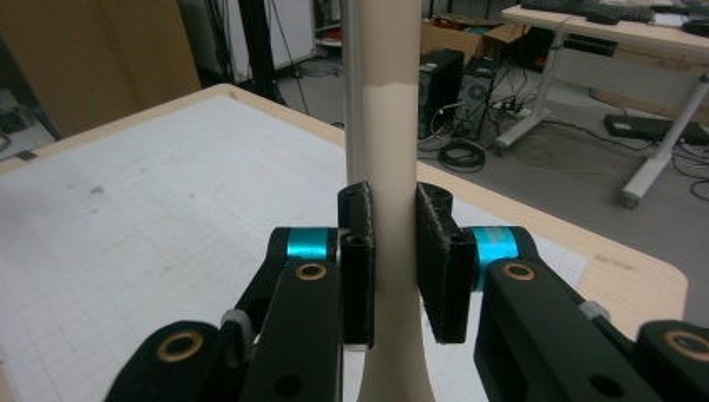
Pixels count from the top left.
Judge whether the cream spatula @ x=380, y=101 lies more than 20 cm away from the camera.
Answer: No.
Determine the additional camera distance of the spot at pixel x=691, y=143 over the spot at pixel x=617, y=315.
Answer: 144.3 cm.
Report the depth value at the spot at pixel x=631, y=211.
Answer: 144.7 cm.
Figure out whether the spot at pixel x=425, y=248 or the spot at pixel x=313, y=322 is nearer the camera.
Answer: The spot at pixel x=313, y=322.
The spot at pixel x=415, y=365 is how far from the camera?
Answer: 12.4 cm.
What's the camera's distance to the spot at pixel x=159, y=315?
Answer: 38.6 cm.
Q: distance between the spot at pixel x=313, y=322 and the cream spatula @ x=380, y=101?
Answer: 5.4 cm.
